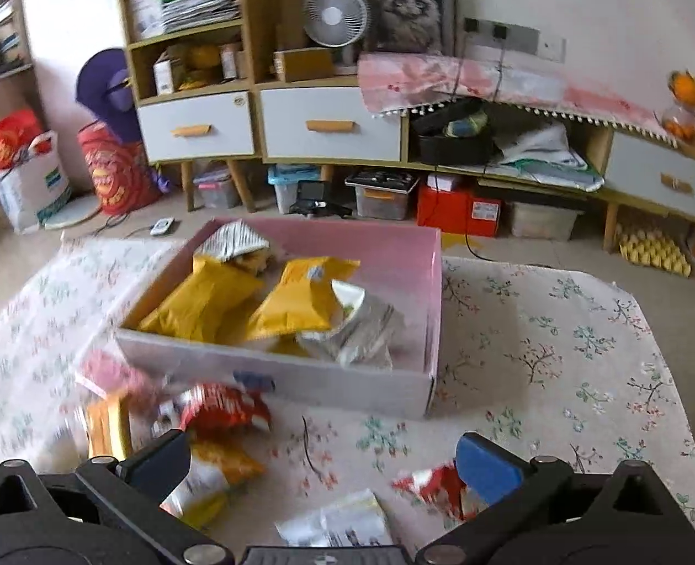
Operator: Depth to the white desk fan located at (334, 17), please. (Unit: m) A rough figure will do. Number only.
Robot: 0.92
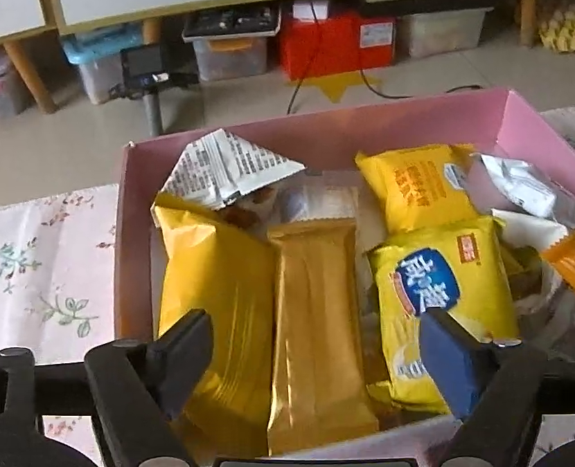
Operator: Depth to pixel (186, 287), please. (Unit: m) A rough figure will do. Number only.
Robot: 0.20
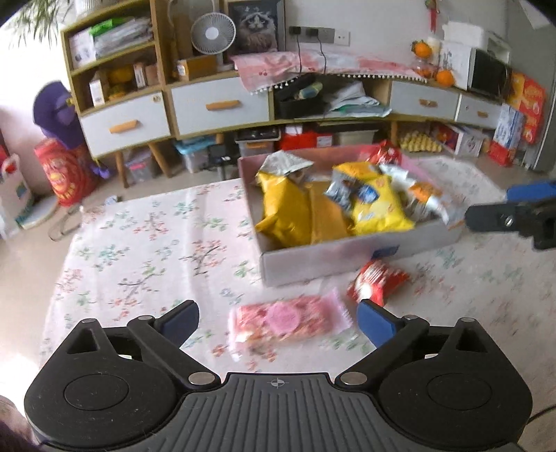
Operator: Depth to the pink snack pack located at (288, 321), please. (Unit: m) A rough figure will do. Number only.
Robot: 0.20
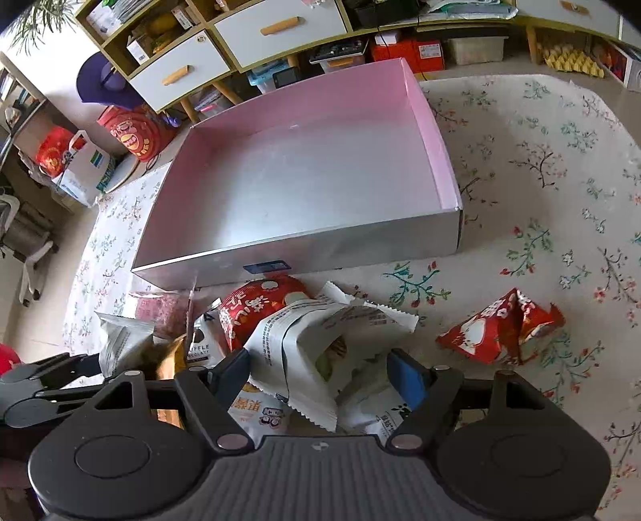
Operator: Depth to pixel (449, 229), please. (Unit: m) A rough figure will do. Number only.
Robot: 0.15
